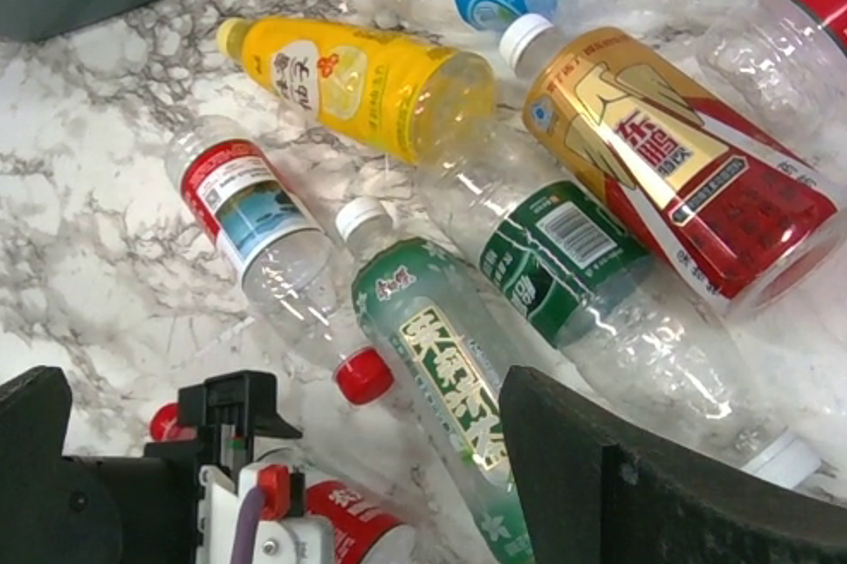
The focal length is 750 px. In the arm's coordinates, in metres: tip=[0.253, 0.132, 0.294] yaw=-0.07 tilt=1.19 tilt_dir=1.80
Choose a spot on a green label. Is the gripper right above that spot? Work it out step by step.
Green label: pixel (558, 247)
Where the gripper would land: (625, 417)
Error right in the image ≈ -0.007 m
Error up in the image ≈ 0.076 m
Image right, in the arm's axes = (cos(yaw), sin(yaw)) = (cos(-0.07), sin(-0.07)) = (0.998, -0.070)
Image up, in the arm's axes = (-sin(yaw), cos(yaw)) = (0.070, 0.998)
Move = error right · image right + error up · image up = -0.007 · (0.998, -0.070) + 0.076 · (0.070, 0.998) = (-0.002, 0.076) m
Target = tip + move = (0.253, 0.132) + (-0.002, 0.076) = (0.251, 0.208) m
Length of the move = √((-0.002)² + 0.076²) = 0.076 m
Lined up (within 0.02 m)? 0.076 ≥ 0.02, so no
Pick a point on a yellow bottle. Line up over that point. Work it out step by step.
Yellow bottle: pixel (391, 86)
Where the gripper would land: (625, 417)
Error right in the image ≈ -0.085 m
Error up in the image ≈ 0.175 m
Image right, in the arm's axes = (cos(yaw), sin(yaw)) = (cos(-0.07), sin(-0.07)) = (0.998, -0.070)
Image up, in the arm's axes = (-sin(yaw), cos(yaw)) = (0.070, 0.998)
Move = error right · image right + error up · image up = -0.085 · (0.998, -0.070) + 0.175 · (0.070, 0.998) = (-0.073, 0.181) m
Target = tip + move = (0.253, 0.132) + (-0.073, 0.181) = (0.180, 0.313) m
Length of the move = √((-0.073)² + 0.181²) = 0.195 m
Lined up before the move (within 0.02 m)? 0.195 ≥ 0.02, so no
